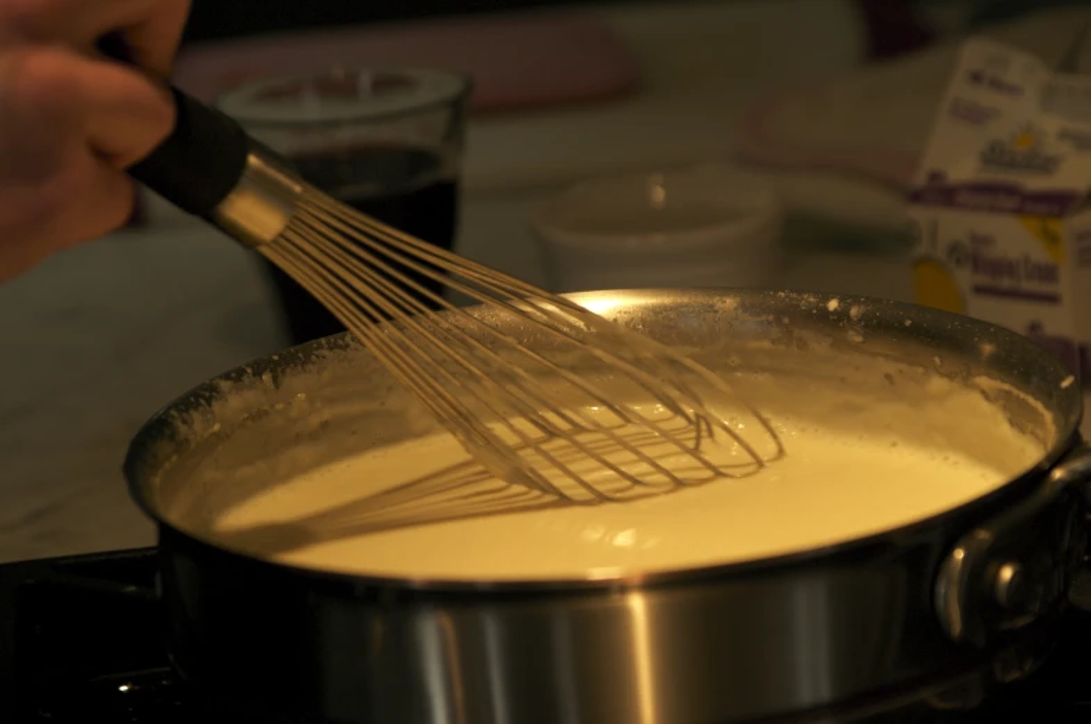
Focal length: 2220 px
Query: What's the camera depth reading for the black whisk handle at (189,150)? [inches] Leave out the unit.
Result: 25.5
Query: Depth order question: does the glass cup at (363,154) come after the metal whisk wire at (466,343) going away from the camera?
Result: yes
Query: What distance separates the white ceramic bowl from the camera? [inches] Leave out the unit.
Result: 36.8
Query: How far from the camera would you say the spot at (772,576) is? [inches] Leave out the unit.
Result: 22.3
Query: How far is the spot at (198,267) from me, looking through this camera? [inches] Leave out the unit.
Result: 42.8
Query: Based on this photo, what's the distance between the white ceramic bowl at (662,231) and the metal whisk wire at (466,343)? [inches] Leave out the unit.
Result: 9.4
